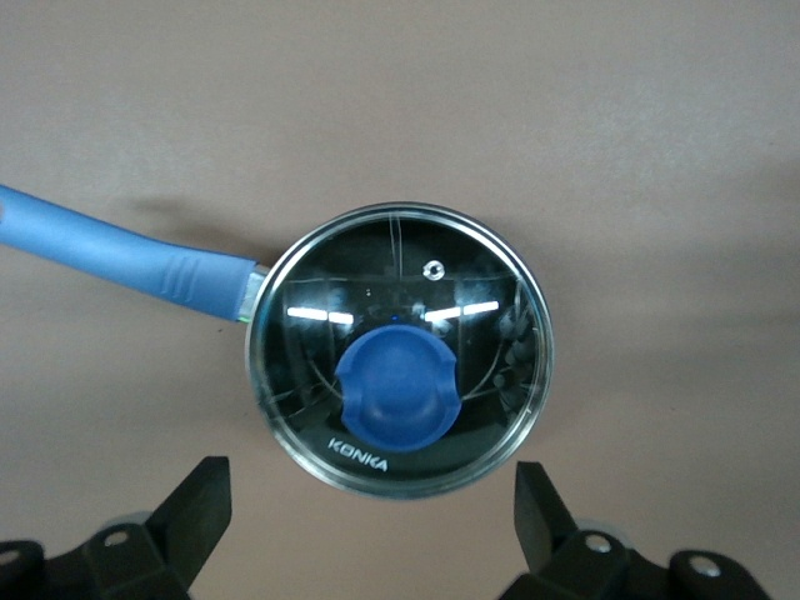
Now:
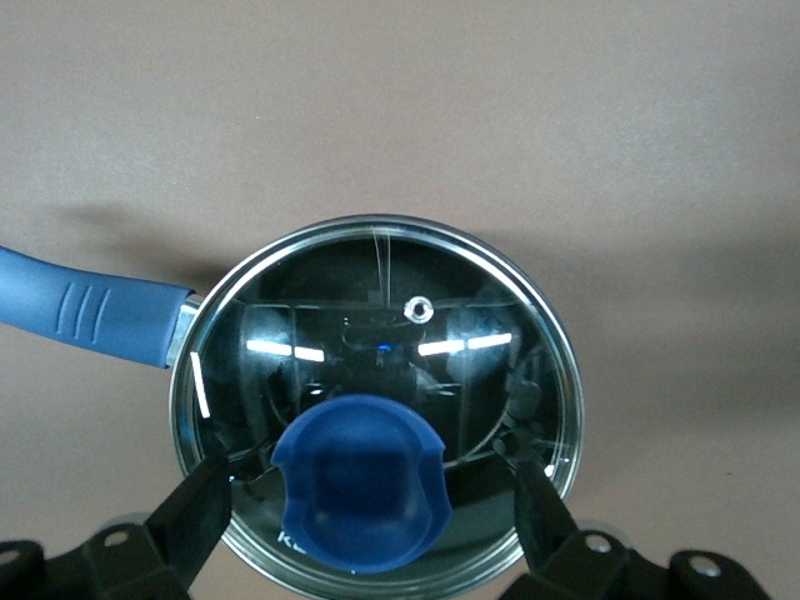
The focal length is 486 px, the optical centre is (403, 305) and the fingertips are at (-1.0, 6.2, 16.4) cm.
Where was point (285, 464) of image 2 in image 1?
[345, 373]
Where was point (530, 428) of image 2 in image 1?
[524, 367]
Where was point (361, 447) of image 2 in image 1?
[398, 361]
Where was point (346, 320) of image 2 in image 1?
[368, 291]
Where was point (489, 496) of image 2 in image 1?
[478, 428]
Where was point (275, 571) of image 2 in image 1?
[324, 474]
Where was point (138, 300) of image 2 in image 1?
[220, 268]
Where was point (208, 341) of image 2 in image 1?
[272, 301]
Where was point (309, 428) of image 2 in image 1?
[362, 348]
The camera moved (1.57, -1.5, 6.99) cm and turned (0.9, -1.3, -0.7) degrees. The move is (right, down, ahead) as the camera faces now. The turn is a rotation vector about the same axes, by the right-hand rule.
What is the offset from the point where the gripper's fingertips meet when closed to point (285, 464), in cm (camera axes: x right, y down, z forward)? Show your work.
In image 1: (345, 373)
Lens distortion: small
With the camera's turn undone = (345, 373) rotated by (-0.9, 1.3, 0.7) degrees = (355, 380)
Parallax in y = 380 - 464 = -84 px
Pixels from centre = 380 - 305 = 75 px
Depth = (focal length · move down - pixels from centre · move ahead) / parallax = (486 · (-1.5) - 75 · 6.99) / (-84) = (-729 - 524.25) / (-84) = -1253.25 / (-84) = 14.9 cm
Right of the camera = (x - centre x) · depth / focal length = (285 - 403) · 14.9 / 486 = -3.6 cm
Down from the camera = (y - centre y) · depth / focal length = (464 - 305) · 14.9 / 486 = 4.9 cm
From the fingertips = (right, down, depth) - fingertips = (-3.6, 4.9, 14.9) - (-1.0, 6.2, 16.4) = (-2.6, -1.3, -1.5) cm
Between the fingers? maybe
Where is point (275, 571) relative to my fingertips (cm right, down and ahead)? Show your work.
In image 1: (324, 474)
Lens distortion: small
With the camera's turn undone = (324, 474) rotated by (-0.9, 1.3, 0.7) degrees = (333, 481)
Parallax in y = 481 - 571 = -90 px
Pixels from centre = 481 - 305 = 176 px
Depth = (focal length · move down - pixels from centre · move ahead) / parallax = (486 · (-1.5) - 176 · 6.99) / (-90) = (-729 - 1230.24) / (-90) = -1959.24 / (-90) = 21.8 cm
Right of the camera ≈ -5.8 cm
Down from the camera ≈ 12.1 cm
From the fingertips = (right, down, depth) - fingertips = (-5.8, 12.1, 21.8) - (-1.0, 6.2, 16.4) = (-4.8, 5.9, 5.4) cm
Between the fingers? no
